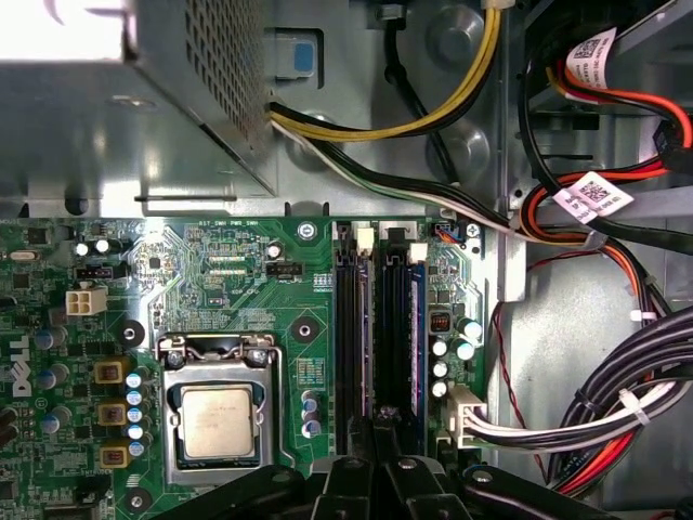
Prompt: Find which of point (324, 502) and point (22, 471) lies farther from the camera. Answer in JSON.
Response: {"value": "point (22, 471)"}

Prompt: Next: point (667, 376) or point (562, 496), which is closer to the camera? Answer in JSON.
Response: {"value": "point (562, 496)"}

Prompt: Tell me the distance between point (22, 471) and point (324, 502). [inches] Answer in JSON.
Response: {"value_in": 7.0}

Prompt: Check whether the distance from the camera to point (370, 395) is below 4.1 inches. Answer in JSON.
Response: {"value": false}

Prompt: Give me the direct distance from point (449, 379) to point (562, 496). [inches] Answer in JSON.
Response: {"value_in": 4.0}

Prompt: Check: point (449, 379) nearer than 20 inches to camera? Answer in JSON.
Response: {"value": true}

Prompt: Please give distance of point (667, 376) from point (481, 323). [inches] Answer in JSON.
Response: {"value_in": 2.8}

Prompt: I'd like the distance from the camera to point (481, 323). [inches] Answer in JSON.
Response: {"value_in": 7.6}

